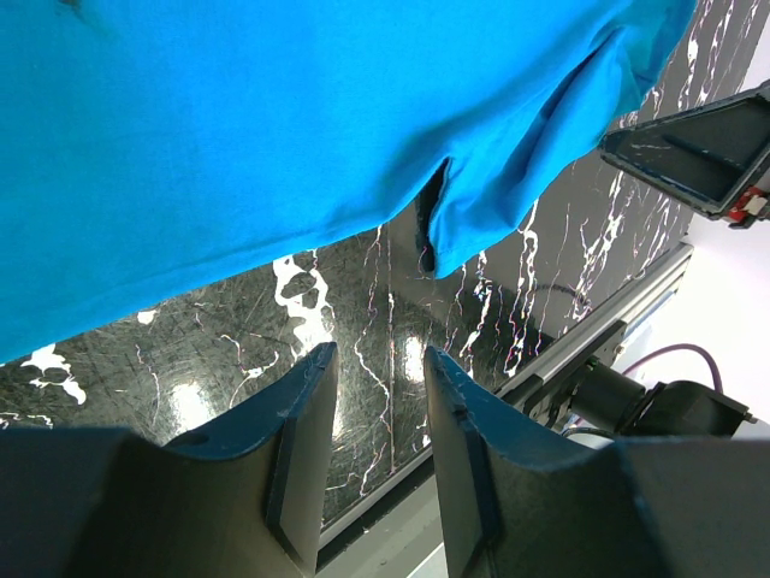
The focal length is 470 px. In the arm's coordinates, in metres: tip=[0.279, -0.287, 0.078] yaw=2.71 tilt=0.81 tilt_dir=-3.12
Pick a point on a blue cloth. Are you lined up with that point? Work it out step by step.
Blue cloth: pixel (188, 141)
Going straight down, the gripper lands at: (271, 278)
Gap right in the picture ~ -0.024 m
Gap up in the picture ~ 0.058 m
Picture right, in the arm's axes = (cos(yaw), sin(yaw)) = (cos(2.71), sin(2.71)) = (-0.908, 0.418)
Picture up, in the arm's axes = (-sin(yaw), cos(yaw)) = (-0.418, -0.908)
Move = gap right * picture right + gap up * picture up = -0.024 * (-0.908, 0.418) + 0.058 * (-0.418, -0.908) = (-0.002, -0.063) m
New position = tip + move = (0.279, -0.287) + (-0.002, -0.063) = (0.277, -0.350) m
Length of the move = sqrt((-0.002)**2 + (-0.063)**2) = 0.063 m
Lined up (within 0.02 m)? 0.063 >= 0.02, so no
